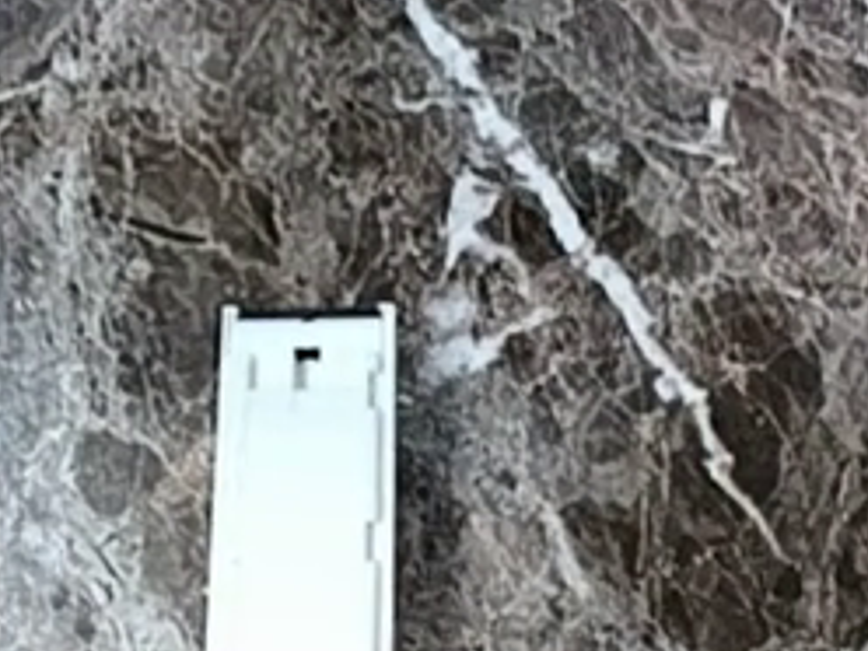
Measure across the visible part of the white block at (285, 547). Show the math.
Physical span ~ 2.8 cm
Edge pixels: (211, 547), (393, 547)
Span in the image = 393 - 211 = 182 px
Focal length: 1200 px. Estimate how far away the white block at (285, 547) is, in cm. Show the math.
Depth = focal length * physical span / span in the image = 1200 * 2.8 / 182 = 18.5 cm
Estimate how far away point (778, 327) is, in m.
0.208
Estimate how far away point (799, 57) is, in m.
0.234
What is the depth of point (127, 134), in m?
0.248
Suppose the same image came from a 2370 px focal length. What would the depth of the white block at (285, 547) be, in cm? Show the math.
Depth = focal length * physical span / span in the image = 2370 * 2.8 / 182 = 36.5 cm
